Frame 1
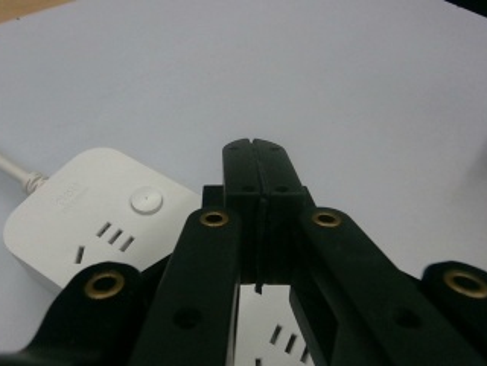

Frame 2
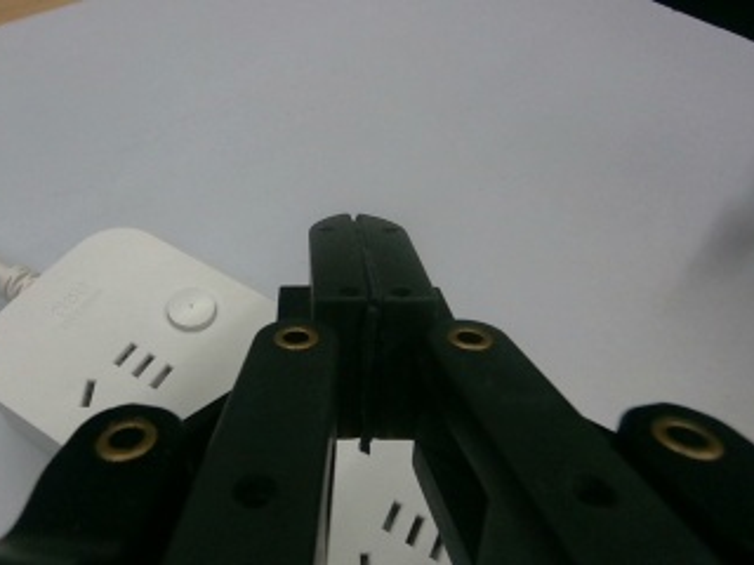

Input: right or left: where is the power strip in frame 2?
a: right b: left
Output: b
